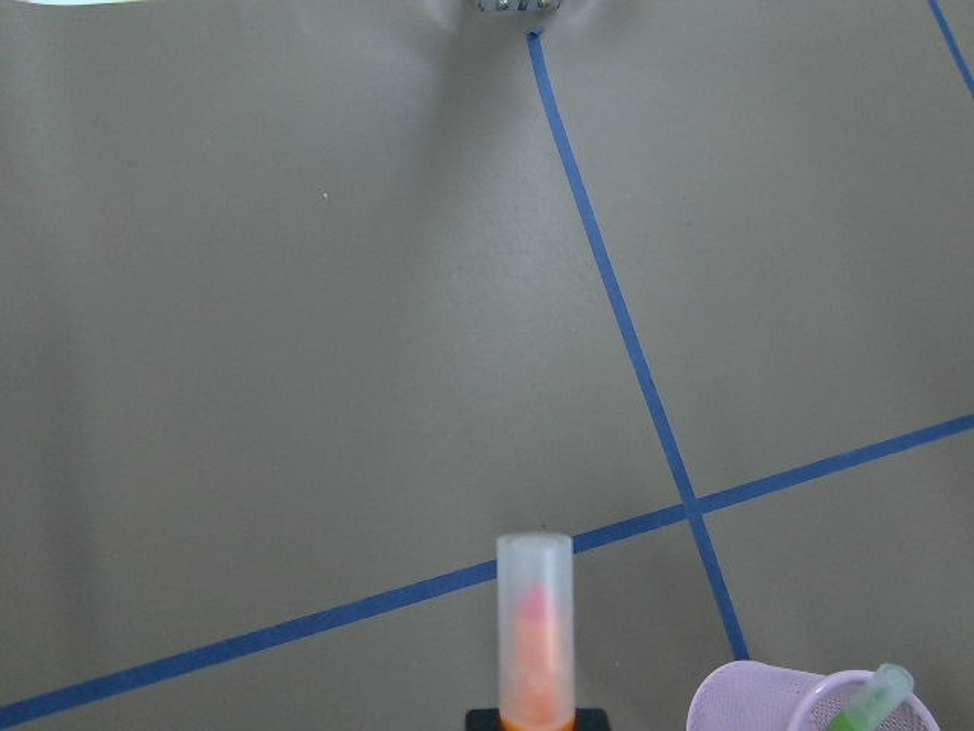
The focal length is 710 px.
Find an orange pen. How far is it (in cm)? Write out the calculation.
Position in the image: (533, 641)
Endpoints: (499, 632), (573, 631)
Apparent size = sqrt((573 - 499)^2 + (632 - 631)^2) = 74 px
Physical size: about 1.9 cm
Depth = focal length * physical size / apparent size = 710 * 1.9 / 74 = 18.2 cm
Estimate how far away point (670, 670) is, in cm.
41.2
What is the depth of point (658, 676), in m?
0.41
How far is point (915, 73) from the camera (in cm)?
59.8
